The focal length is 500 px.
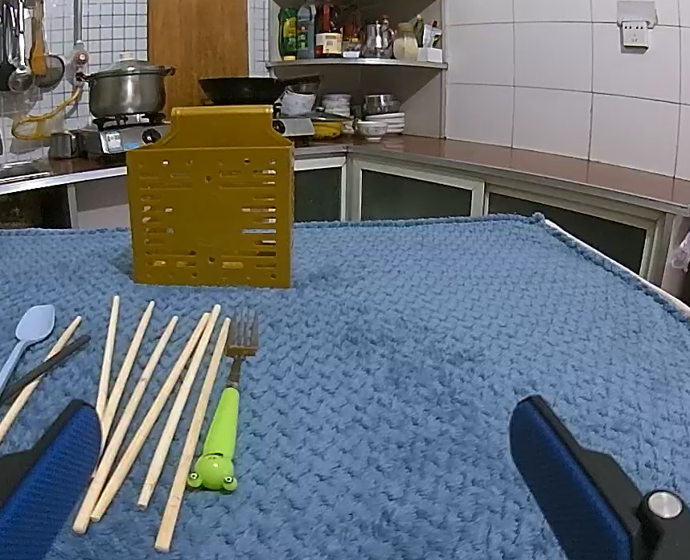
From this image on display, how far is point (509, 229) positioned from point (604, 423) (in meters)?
0.44

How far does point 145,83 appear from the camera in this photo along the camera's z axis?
1.30 meters

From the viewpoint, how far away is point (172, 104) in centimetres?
169.8

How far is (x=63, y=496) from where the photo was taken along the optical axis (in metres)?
0.08

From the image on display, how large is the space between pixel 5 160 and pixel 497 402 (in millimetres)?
1677

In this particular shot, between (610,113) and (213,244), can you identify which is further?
(610,113)

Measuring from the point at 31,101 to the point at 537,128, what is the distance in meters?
1.81

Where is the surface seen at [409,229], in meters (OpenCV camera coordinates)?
(0.087, -0.067, 0.659)

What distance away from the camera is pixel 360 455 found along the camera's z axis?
24.9 cm

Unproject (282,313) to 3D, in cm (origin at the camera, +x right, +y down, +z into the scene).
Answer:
(-5.1, 2.8, 40.5)

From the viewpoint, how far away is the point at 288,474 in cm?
23.2

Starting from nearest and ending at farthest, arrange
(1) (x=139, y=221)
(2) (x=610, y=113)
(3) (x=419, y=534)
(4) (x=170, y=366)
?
(3) (x=419, y=534) → (4) (x=170, y=366) → (1) (x=139, y=221) → (2) (x=610, y=113)

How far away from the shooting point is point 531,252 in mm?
584

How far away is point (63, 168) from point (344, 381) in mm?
1192

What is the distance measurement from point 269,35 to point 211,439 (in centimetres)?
204.4

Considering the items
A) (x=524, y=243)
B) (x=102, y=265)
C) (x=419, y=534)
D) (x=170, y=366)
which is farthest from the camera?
(x=524, y=243)

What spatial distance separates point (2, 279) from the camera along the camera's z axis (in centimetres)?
43.4

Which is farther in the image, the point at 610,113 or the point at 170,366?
the point at 610,113

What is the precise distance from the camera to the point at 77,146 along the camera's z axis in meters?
1.42

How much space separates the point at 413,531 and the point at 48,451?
0.554 ft

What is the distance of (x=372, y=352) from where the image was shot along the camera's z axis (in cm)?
35.2

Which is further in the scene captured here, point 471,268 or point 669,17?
point 669,17

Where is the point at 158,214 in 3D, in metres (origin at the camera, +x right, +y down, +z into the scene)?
(-0.170, -0.059, 0.426)
